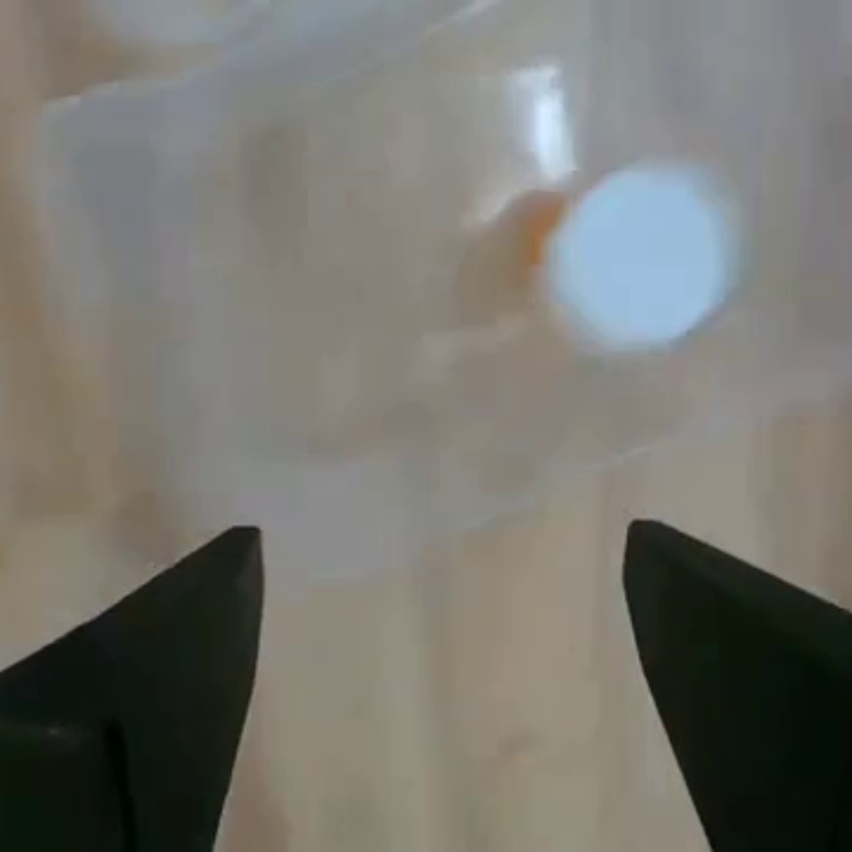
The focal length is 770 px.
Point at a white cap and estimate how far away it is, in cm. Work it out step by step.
Location: (642, 252)
Opposite edges: (592, 191), (694, 328)
Span in the image = sqrt((694 - 592)**2 + (328 - 191)**2) = 171 px
Real span ~ 4.5 cm
Distance = focal length * real span / span in the image = 770 * 4.5 / 171 = 20.3 cm
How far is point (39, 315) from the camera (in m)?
0.287
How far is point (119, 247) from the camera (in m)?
0.278
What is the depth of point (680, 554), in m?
0.093
